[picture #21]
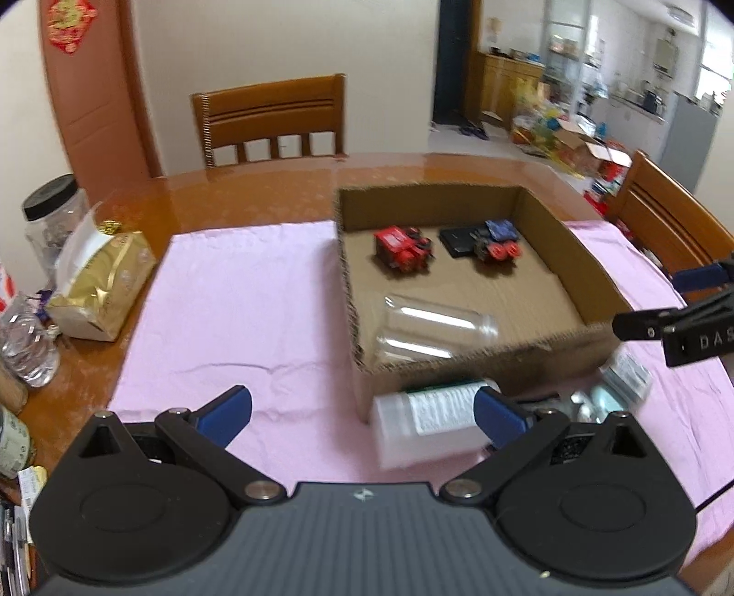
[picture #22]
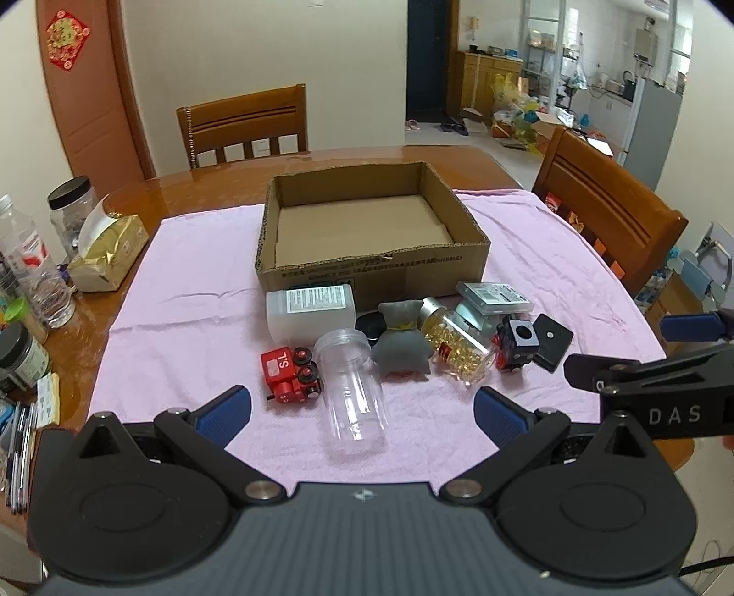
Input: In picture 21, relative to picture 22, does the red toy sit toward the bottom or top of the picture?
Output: top
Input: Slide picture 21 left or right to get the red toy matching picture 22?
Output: left
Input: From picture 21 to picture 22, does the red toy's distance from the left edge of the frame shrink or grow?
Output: shrink
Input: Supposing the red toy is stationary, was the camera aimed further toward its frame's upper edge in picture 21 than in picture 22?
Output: no
